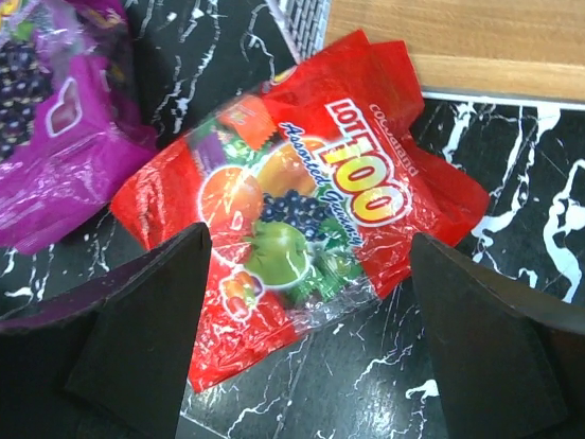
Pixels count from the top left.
Is the purple bag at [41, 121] left or right of the gripper, and by how much (mm)? Say it as you would aloud. Left: one hundred sixty-four millimetres.
In gripper-forward terms, how far away is the purple bag from the tips (mm)? Say it as you would aloud. One hundred sixteen millimetres.
